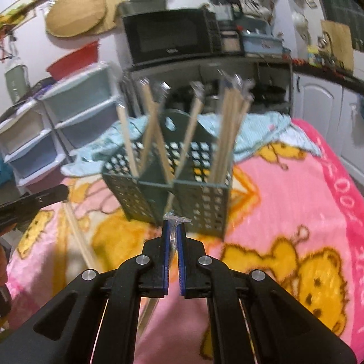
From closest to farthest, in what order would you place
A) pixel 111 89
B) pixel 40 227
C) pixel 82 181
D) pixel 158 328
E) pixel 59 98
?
pixel 158 328, pixel 40 227, pixel 82 181, pixel 59 98, pixel 111 89

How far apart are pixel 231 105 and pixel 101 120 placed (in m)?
0.710

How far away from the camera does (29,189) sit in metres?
0.669

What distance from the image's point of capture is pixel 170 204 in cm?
24.3

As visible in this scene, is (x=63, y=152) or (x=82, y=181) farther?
(x=63, y=152)

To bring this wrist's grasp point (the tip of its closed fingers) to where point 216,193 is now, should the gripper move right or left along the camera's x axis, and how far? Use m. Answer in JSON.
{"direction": "right", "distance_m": 0.044}

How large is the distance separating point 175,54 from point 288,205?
28.93 inches

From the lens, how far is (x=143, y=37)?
52.1 centimetres

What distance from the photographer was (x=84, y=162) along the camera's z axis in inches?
18.72

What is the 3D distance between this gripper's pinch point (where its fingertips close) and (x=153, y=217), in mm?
139

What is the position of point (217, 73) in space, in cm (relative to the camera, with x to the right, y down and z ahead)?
(28.1, -82.2, 109.8)

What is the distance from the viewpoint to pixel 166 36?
0.548 metres

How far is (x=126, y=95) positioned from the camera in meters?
0.747

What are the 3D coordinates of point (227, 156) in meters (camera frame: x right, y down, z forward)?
(0.053, -0.030, 0.195)

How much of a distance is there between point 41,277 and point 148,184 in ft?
0.956

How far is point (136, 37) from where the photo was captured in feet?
1.674

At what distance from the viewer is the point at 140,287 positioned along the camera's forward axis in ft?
0.210

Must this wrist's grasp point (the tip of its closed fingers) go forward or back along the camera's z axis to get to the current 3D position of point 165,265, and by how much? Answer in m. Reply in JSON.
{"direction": "back", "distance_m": 0.051}

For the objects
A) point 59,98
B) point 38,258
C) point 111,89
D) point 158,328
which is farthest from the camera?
point 111,89

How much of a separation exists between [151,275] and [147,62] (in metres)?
0.777

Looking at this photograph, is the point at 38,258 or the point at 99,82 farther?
the point at 99,82

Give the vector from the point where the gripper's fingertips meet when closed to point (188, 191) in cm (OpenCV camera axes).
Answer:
(1.4, -2.8, 6.4)

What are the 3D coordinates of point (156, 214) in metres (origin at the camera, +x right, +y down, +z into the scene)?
(-0.039, 0.049, 0.257)

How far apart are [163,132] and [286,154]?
0.307 meters

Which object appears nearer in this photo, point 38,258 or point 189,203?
point 189,203

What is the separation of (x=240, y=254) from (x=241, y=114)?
18.1 cm

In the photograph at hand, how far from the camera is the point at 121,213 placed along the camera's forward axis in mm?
312
